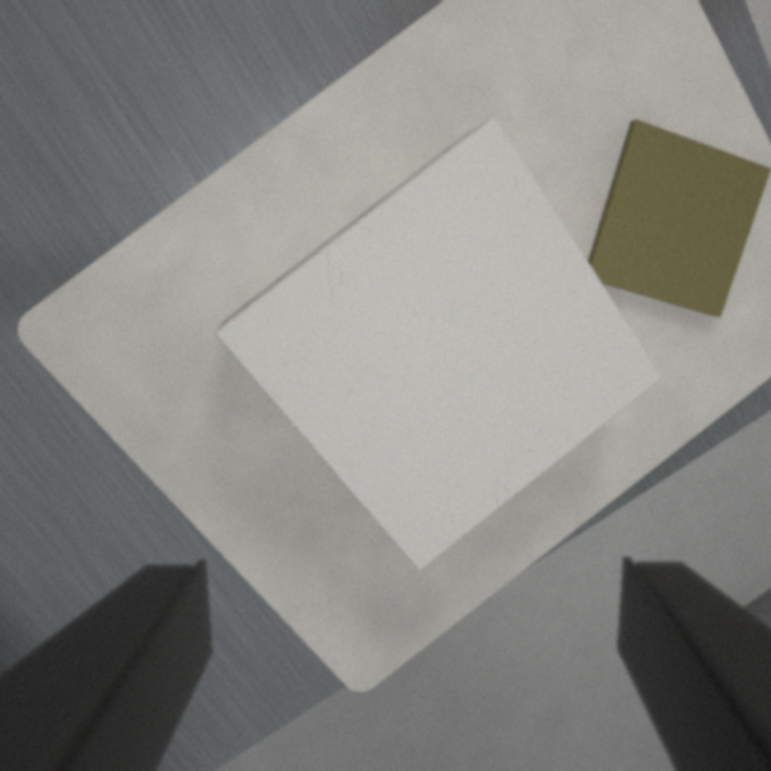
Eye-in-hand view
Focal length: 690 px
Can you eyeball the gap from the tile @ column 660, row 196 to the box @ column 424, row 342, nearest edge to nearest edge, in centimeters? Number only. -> 1.1
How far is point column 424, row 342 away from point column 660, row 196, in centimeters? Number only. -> 17.6
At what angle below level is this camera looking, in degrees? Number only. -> 76
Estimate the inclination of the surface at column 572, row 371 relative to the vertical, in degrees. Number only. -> 90
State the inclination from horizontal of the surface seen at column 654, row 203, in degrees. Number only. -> 0
